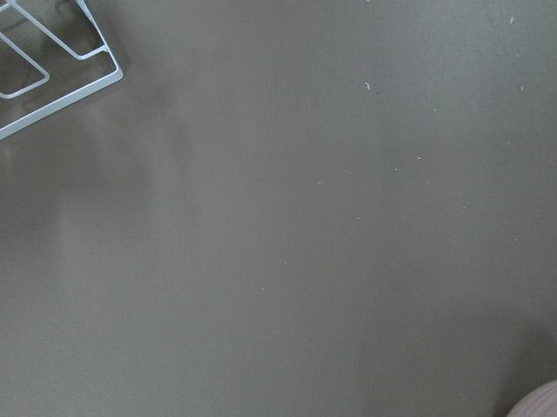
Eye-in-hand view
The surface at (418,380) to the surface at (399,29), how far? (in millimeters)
332 mm
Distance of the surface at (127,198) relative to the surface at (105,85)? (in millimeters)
107 mm
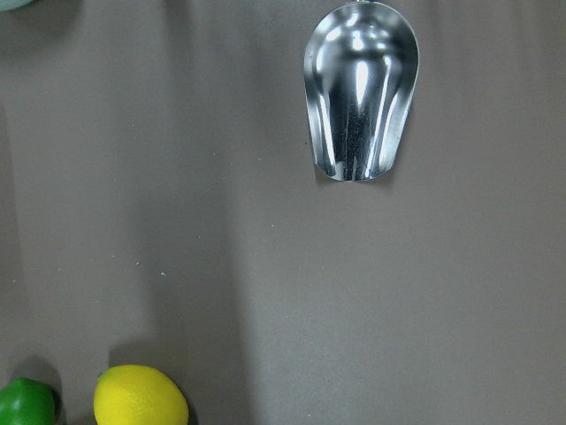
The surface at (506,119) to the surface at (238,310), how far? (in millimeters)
304 mm
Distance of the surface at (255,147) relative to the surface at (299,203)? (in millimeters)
67 mm
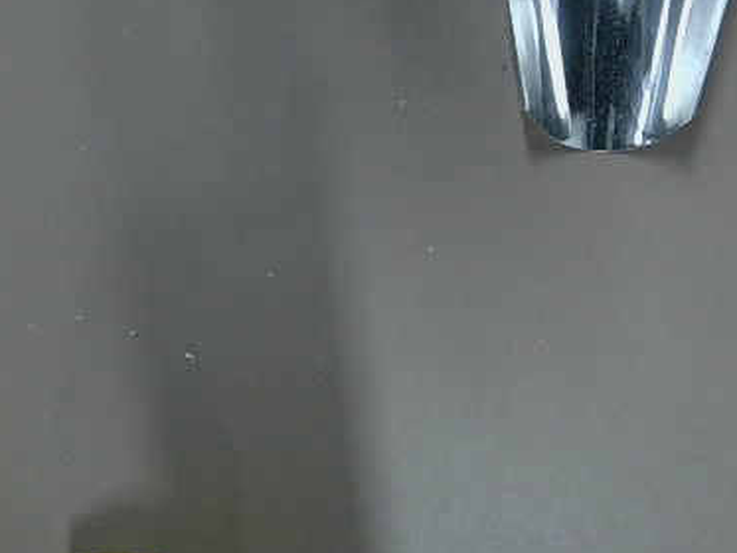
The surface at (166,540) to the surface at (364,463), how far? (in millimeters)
93 mm
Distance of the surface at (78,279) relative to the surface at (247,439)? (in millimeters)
102 mm
